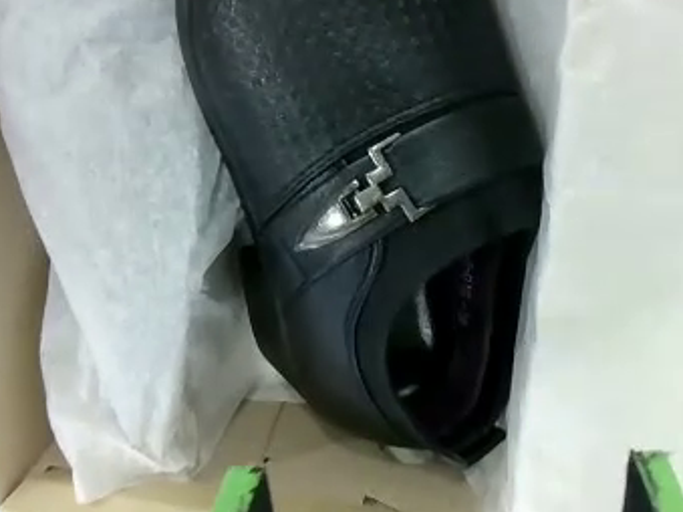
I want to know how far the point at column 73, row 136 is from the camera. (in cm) about 22.6 centimetres
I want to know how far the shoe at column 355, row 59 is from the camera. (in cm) about 19.6 centimetres
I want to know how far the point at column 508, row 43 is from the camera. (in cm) about 19.5 centimetres
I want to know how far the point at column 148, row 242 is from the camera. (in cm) about 23.5 centimetres
